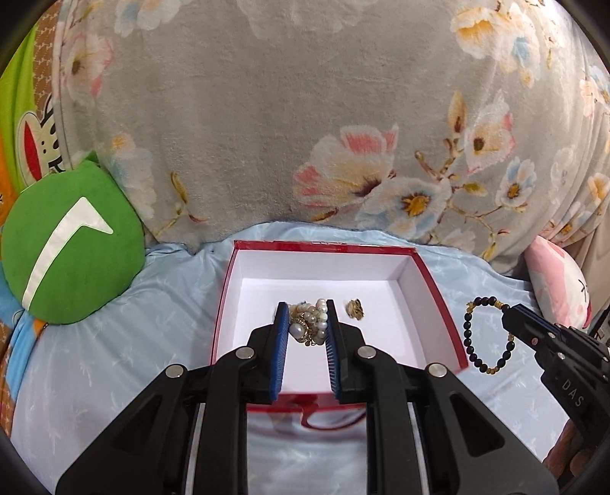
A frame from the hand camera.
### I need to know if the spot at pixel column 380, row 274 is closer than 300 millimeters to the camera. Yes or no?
No.

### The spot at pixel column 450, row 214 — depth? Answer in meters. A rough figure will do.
That's 0.48 meters.

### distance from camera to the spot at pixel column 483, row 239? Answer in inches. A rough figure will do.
Roughly 21 inches.

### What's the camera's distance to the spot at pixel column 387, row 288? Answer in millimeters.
The depth is 442 millimeters.

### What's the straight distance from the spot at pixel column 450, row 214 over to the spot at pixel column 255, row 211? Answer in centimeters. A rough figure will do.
They're about 45 centimeters apart.

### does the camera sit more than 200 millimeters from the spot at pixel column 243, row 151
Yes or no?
Yes.

